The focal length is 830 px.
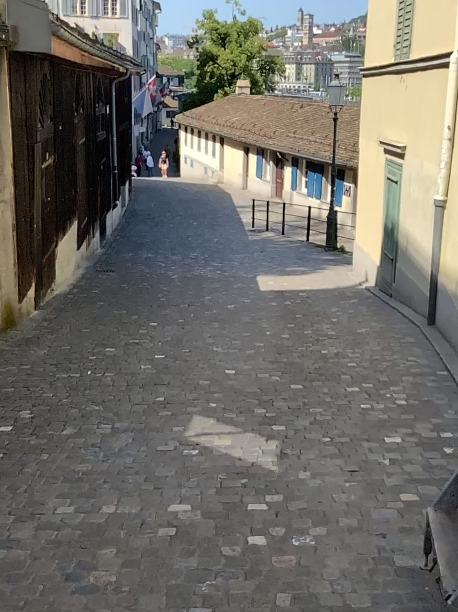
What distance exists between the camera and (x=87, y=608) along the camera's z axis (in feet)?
9.56

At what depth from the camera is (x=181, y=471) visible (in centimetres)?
427

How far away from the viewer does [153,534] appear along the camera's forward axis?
353cm

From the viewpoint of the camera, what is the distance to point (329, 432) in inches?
191

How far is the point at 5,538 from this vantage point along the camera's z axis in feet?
11.5

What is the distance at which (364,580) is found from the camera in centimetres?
308

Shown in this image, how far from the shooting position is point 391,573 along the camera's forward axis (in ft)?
10.3

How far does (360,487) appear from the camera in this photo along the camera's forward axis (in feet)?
13.2

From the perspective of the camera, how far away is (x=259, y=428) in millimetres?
4966
